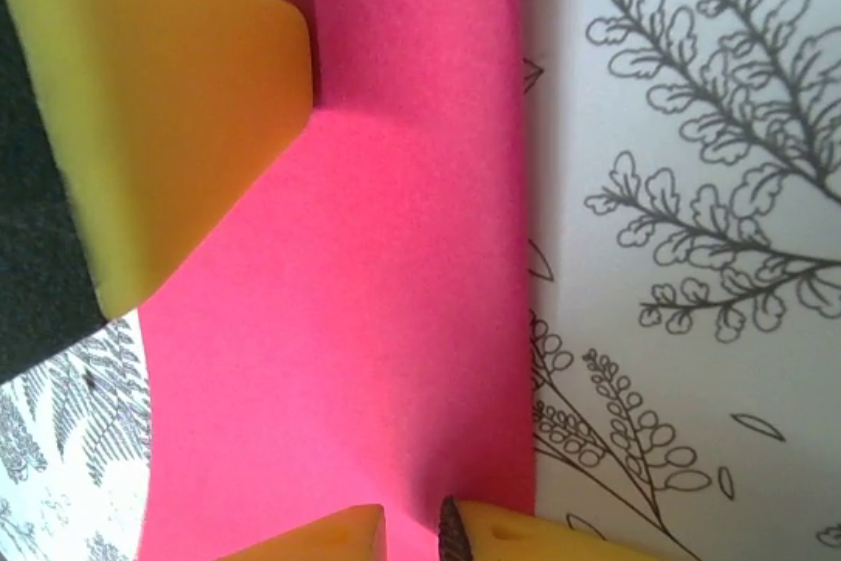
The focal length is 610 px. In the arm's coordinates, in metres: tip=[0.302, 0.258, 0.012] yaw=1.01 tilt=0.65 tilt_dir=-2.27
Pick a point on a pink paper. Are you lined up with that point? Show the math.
Pink paper: at (364, 315)
Where the gripper would land if it went straight down: (428, 524)
Gap right in the picture ~ -0.011 m
Gap up in the picture ~ 0.033 m
Picture right, in the arm's axes = (cos(yaw), sin(yaw)) = (cos(1.01), sin(1.01)) = (0.532, 0.847)
Picture up, in the arm's axes = (-sin(yaw), cos(yaw)) = (-0.847, 0.532)
Move = gap right * picture right + gap up * picture up = -0.011 * (0.532, 0.847) + 0.033 * (-0.847, 0.532) = (-0.034, 0.008) m
New position = tip + move = (0.302, 0.258) + (-0.034, 0.008) = (0.268, 0.266) m
Distance to move = sqrt((-0.034)**2 + 0.008**2) = 0.035 m
Lined up (within 0.02 m)? 0.035 >= 0.02, so no
